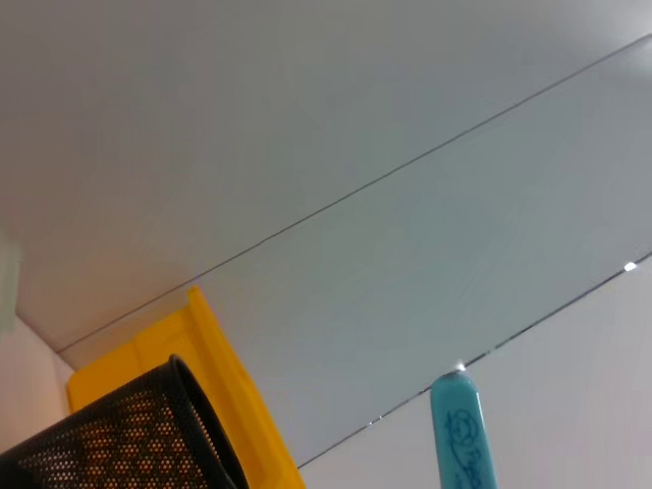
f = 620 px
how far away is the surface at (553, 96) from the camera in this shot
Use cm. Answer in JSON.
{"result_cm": 58.9}
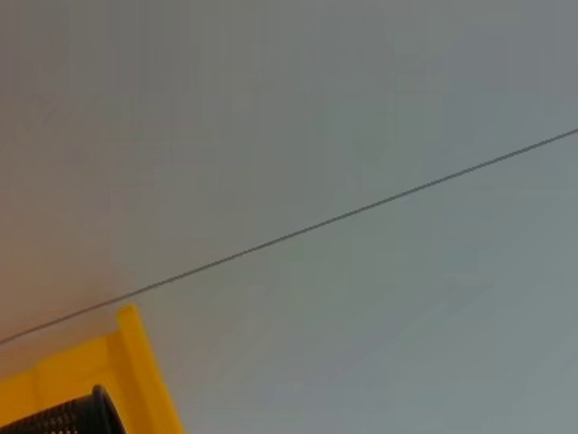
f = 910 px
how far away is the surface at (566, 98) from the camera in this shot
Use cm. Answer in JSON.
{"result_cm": 55.4}
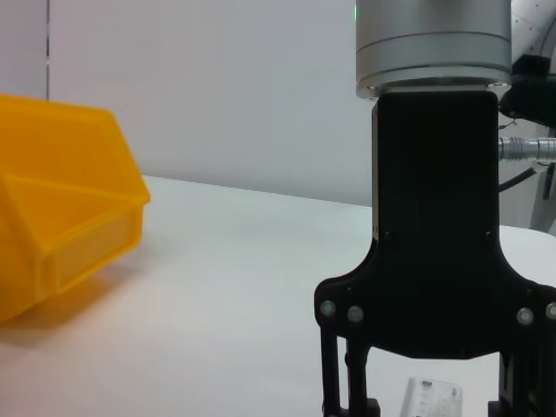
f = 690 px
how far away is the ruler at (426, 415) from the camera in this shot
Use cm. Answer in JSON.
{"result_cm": 36.4}
